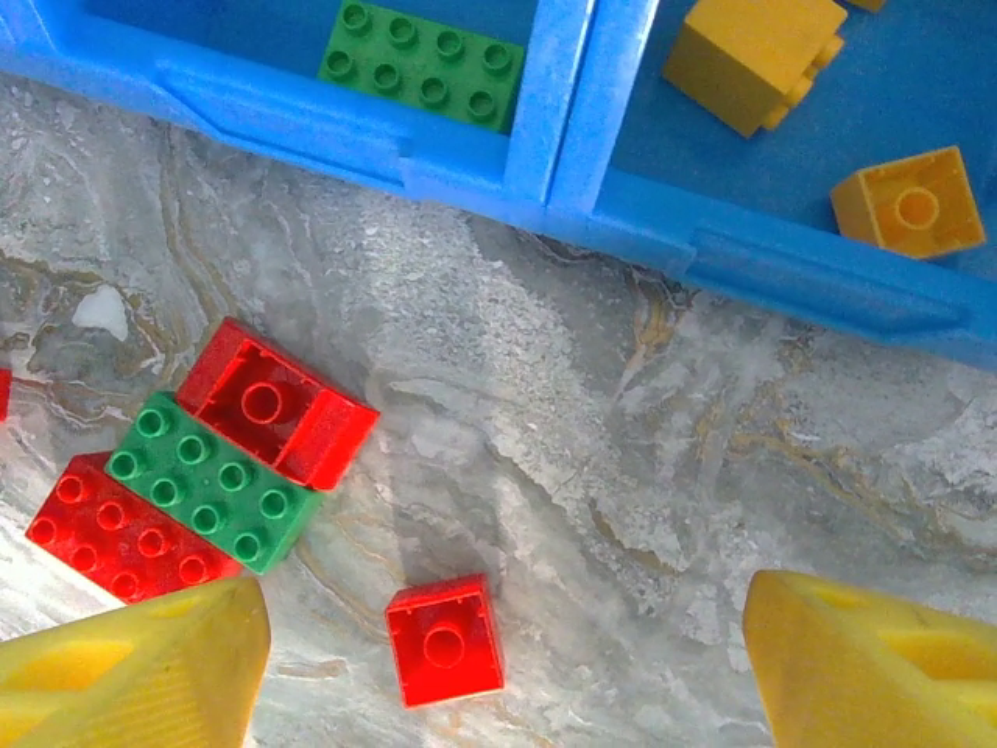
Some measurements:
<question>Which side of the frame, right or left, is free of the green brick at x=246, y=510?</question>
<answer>Right.</answer>
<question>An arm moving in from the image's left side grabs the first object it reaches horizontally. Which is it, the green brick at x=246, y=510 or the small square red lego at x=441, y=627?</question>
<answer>The green brick.</answer>
